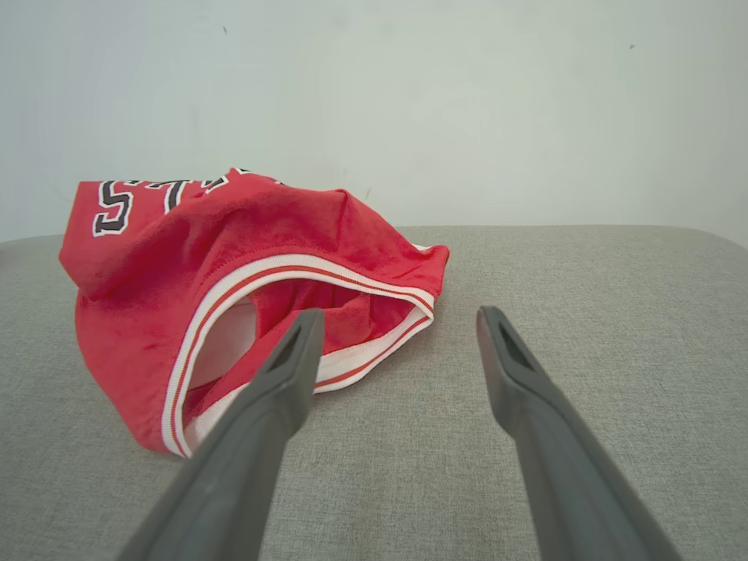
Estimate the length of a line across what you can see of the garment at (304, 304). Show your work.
Physical size: about 21.8 cm
Edge pixels: (76, 323), (440, 293)
Apparent size = sqrt((440 - 76)^2 + (323 - 293)^2) = 365 px
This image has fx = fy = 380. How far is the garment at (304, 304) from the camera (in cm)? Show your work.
Distance from the camera = focal length * physical size / apparent size = 380 * 21.8 / 365 = 22.7 cm
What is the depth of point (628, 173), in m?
0.586
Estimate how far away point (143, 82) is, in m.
0.577
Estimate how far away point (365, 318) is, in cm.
23.9
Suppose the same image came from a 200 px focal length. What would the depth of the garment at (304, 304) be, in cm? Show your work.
Distance from the camera = focal length * physical size / apparent size = 200 * 21.8 / 365 = 11.9 cm
